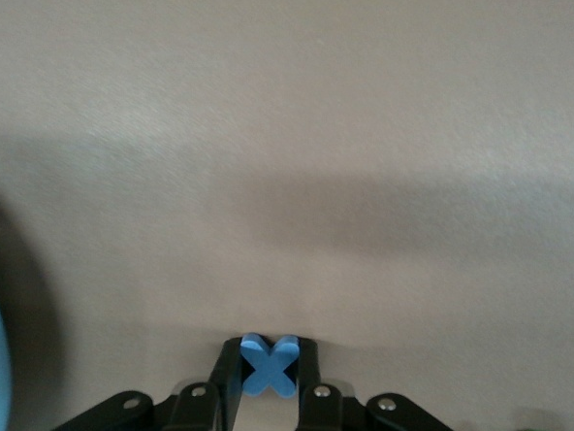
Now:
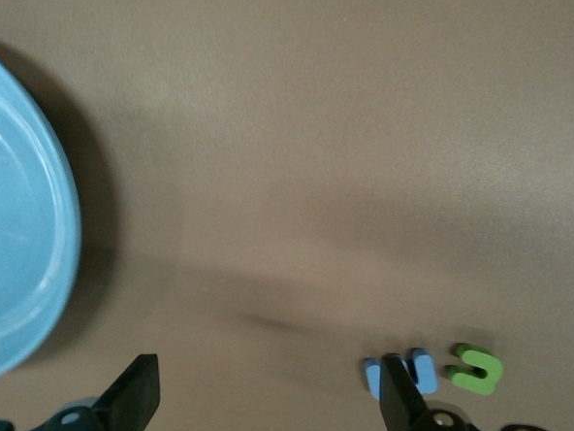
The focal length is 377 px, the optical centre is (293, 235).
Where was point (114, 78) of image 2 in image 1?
[36, 151]
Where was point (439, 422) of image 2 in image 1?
on the gripper
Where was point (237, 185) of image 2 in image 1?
[210, 268]
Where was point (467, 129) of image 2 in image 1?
[497, 162]
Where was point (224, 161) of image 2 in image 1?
[190, 240]
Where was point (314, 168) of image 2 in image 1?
[307, 235]
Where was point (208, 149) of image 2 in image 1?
[168, 226]
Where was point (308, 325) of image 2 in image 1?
out of view
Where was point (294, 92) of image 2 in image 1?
[268, 143]
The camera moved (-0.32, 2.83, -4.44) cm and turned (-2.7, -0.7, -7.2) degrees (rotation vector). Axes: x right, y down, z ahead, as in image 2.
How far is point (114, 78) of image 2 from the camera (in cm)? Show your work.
In image 1: (36, 151)
Lens distortion: small
Corrected for the turn = (36, 151) rotated by (2.7, 0.7, 7.2) degrees = (53, 101)
Disparity in x = 53 − 114 = -61 px
Pixels from centre = 53 − 293 = -240 px
Depth = (focal length × move right − pixels from centre × move ahead) ÷ disparity = (377 × (-0.32) − (-240) × (-4.44)) ÷ (-61) = (-120.64 − 1065.6) ÷ (-61) = -1186.24 ÷ (-61) = 19.4 cm
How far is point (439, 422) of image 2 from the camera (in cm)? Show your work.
In image 1: it moves with the camera, so can't triangulate
Depth ≈ 10.3 cm
